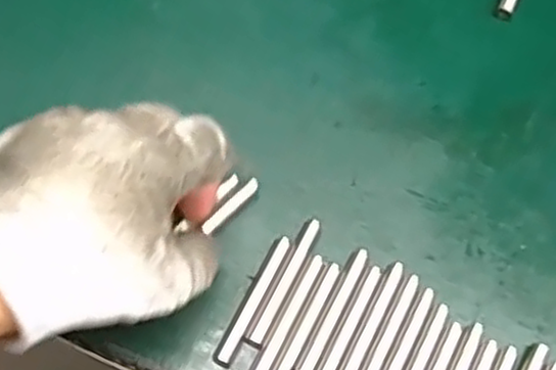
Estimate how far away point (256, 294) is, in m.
0.308
